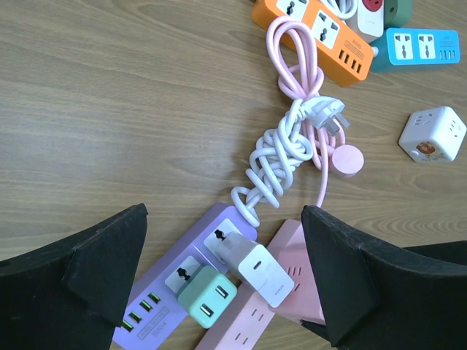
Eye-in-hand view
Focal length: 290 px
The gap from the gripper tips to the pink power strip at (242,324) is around 19.1 centimetres.
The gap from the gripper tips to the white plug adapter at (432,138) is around 35.6 centimetres.
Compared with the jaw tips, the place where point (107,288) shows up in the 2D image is lower.
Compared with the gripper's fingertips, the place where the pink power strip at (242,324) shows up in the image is lower.
